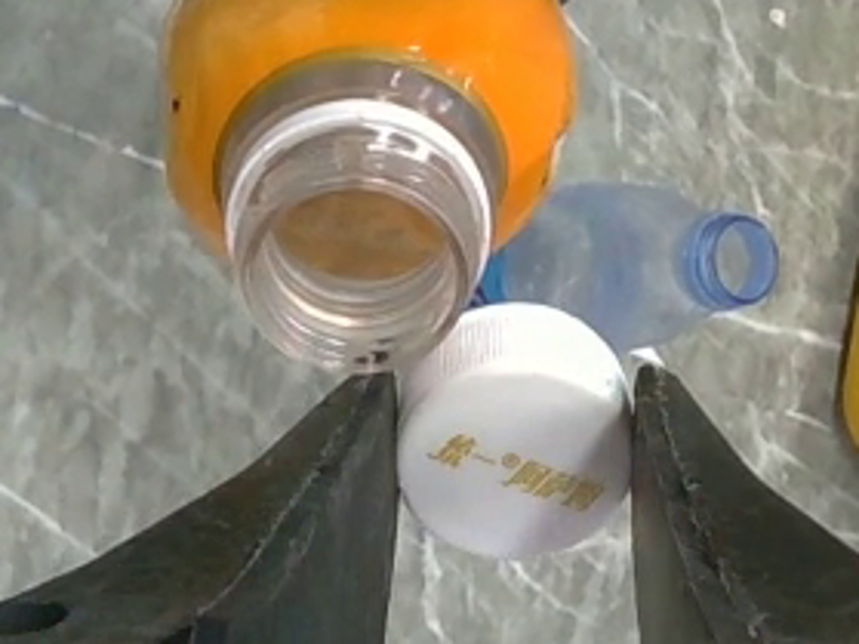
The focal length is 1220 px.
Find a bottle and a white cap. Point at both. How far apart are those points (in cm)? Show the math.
Bottle: at (371, 103), depth ≈ 14.4 cm
White cap: at (515, 408), depth ≈ 14.2 cm
Gap in the image plane ≈ 4.0 cm
Depth gap = 14.4 - 14.2 = 0.2 cm
Total distance = sqrt(gap in the image plane^2 + depth gap^2) = sqrt(4.0^2 + 0.2^2) = 4.0 cm
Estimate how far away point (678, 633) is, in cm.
9.2
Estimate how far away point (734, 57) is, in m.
0.58
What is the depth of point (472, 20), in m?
0.16
